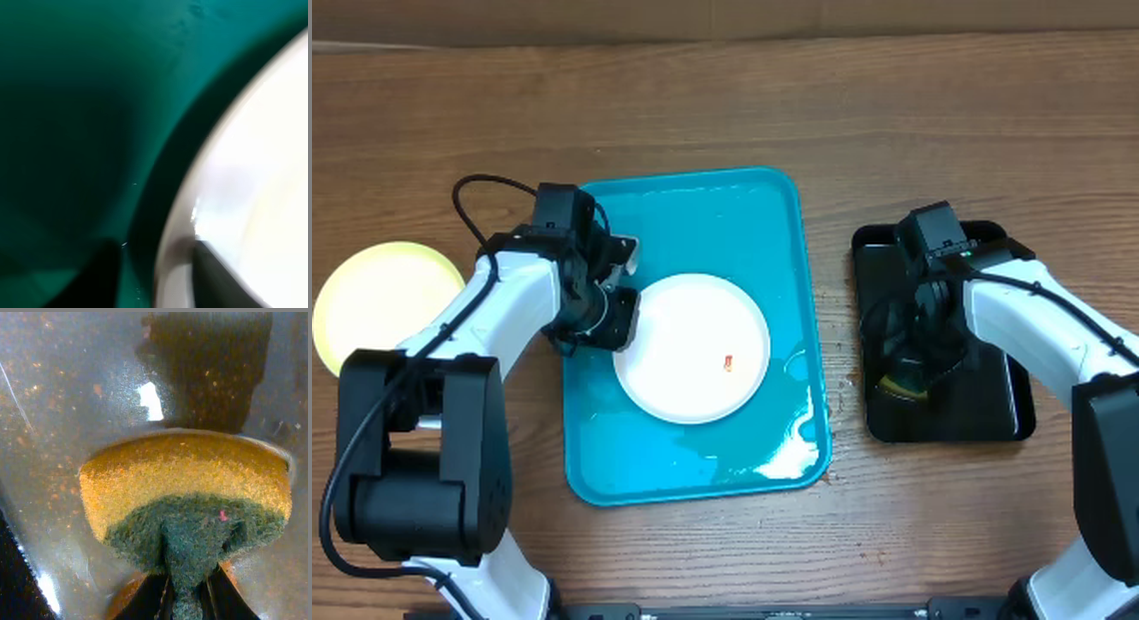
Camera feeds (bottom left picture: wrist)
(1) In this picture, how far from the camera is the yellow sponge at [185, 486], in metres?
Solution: about 0.071 metres
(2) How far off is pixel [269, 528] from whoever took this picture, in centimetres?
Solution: about 7.3 centimetres
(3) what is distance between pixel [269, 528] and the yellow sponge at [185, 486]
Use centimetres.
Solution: about 2.6 centimetres
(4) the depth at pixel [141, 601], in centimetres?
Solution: about 6.2 centimetres
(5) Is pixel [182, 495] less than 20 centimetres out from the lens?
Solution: yes
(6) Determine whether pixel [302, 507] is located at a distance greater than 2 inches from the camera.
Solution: yes
